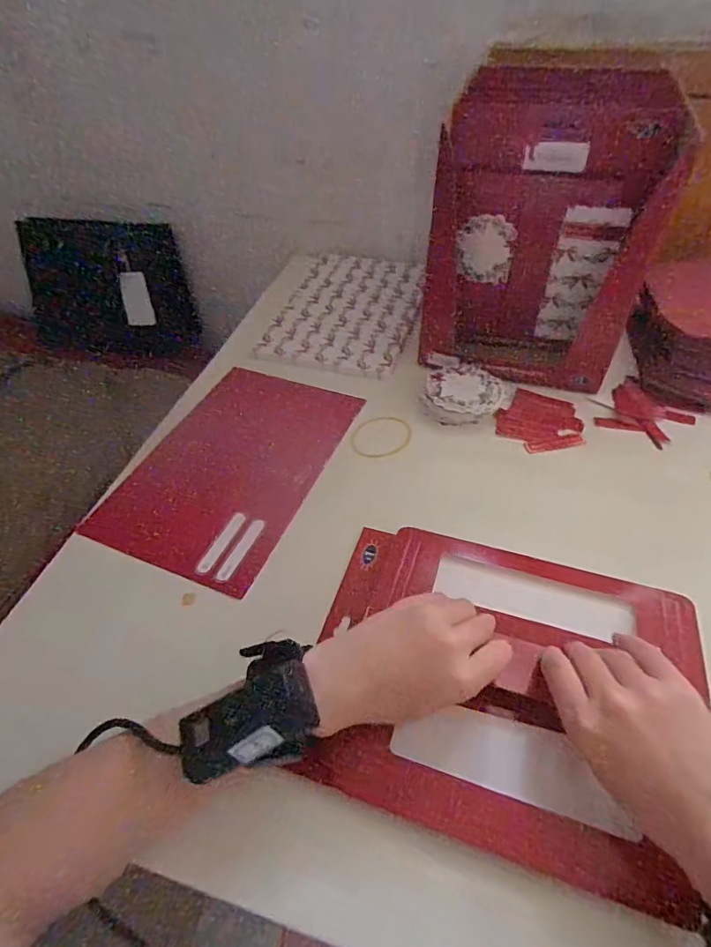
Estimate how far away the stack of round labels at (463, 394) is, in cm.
53.6
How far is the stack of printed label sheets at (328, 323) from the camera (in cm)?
66.0
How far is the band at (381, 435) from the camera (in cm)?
50.7
